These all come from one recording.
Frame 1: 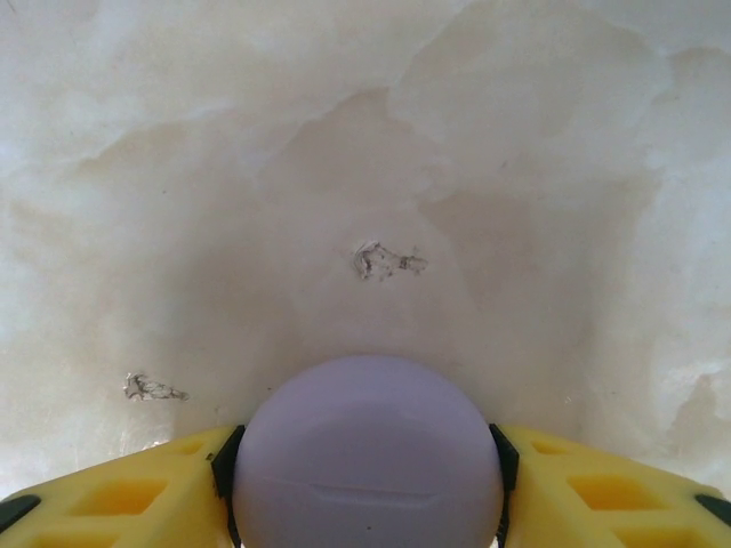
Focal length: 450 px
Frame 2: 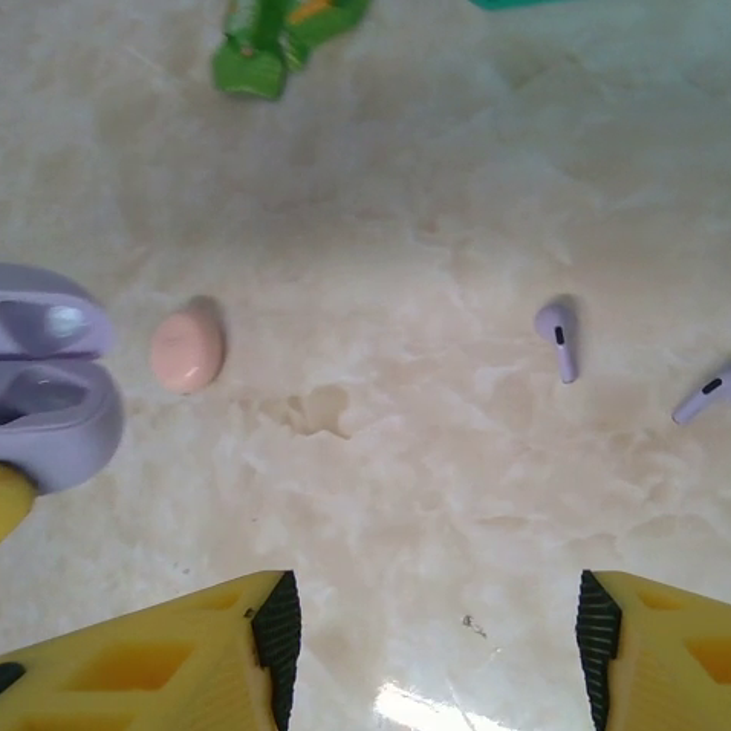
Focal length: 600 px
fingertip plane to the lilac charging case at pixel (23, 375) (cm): 5
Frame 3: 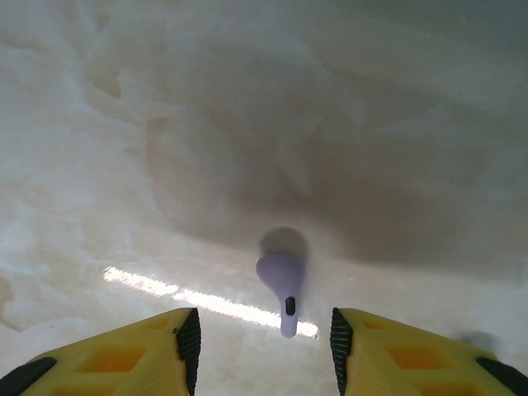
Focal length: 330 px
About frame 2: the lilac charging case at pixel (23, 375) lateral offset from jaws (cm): left by 9
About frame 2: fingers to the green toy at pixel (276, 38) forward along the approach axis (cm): 34
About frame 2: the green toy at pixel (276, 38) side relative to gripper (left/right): left
